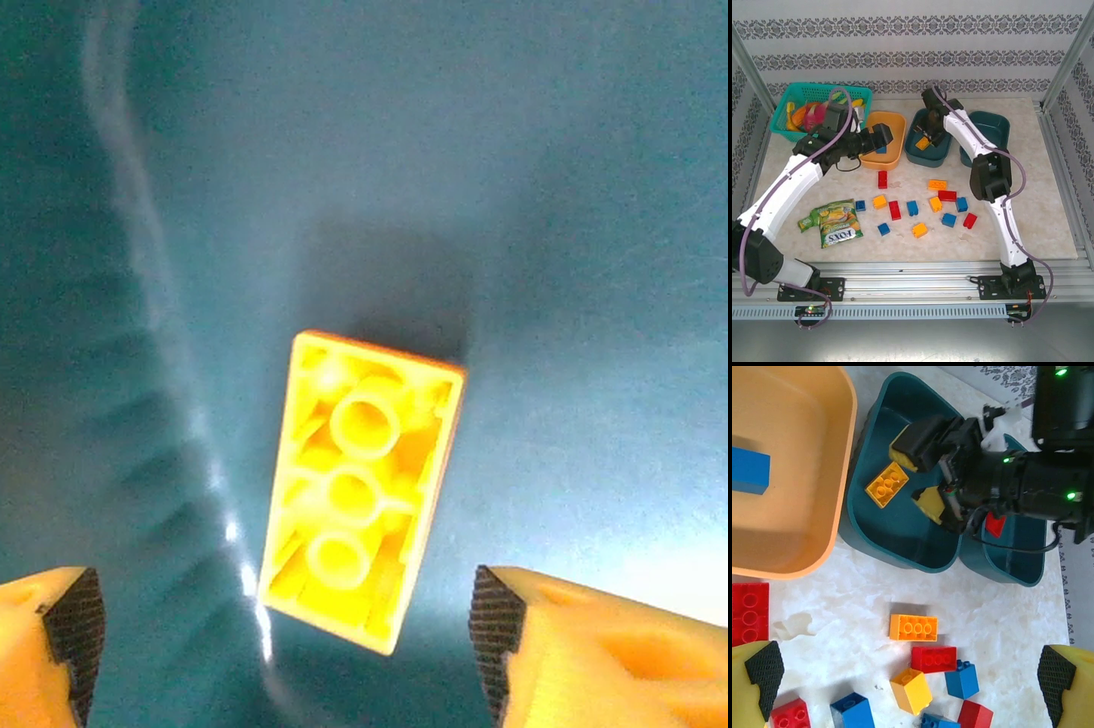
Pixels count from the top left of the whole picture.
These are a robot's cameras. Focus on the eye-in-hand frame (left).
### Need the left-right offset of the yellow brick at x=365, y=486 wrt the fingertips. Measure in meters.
right by 0.016 meters

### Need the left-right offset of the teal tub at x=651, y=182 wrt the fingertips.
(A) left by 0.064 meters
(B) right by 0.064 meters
(B) right by 0.064 meters

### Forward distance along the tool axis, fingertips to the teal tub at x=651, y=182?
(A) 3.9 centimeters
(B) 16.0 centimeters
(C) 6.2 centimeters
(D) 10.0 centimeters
(A) 3.9 centimeters

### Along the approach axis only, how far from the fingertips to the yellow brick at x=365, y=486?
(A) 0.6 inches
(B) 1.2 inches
(B) 1.2 inches

